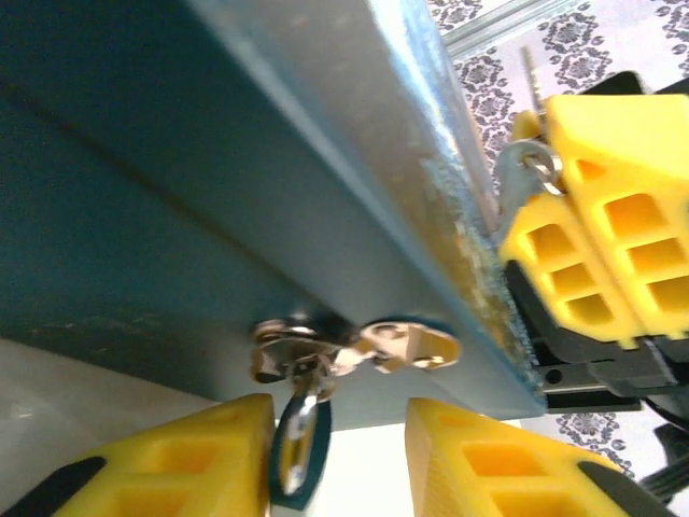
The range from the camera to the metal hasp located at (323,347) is 2.7 inches.
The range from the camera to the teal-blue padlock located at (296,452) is 3.0 inches.
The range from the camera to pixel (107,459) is 2.5 inches.
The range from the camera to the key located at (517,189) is 4.1 inches.
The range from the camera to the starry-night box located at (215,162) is 1.5 inches.
